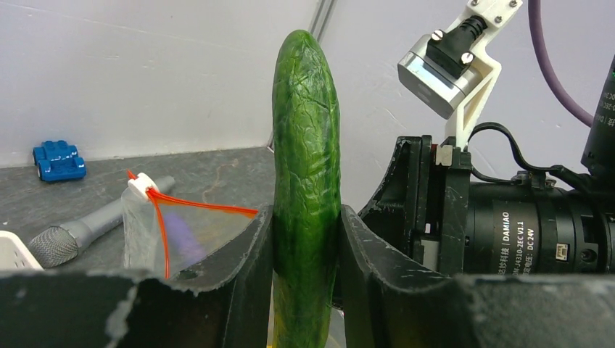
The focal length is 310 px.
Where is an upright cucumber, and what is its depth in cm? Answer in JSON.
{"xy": [304, 130], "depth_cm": 12.0}
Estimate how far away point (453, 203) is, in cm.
14.2
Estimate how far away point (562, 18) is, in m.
0.45
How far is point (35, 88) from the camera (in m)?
0.47
